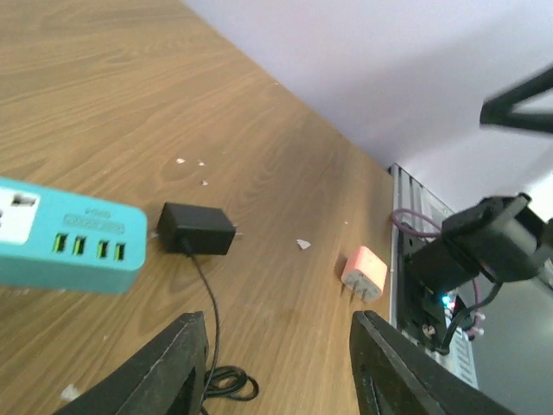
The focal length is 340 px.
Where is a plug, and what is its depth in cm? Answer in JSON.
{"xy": [191, 229], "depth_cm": 24.0}
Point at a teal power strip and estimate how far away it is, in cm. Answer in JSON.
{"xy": [67, 241], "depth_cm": 18.7}
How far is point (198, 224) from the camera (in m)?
0.24
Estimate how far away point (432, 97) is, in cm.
59.1
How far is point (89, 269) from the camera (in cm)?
19.0
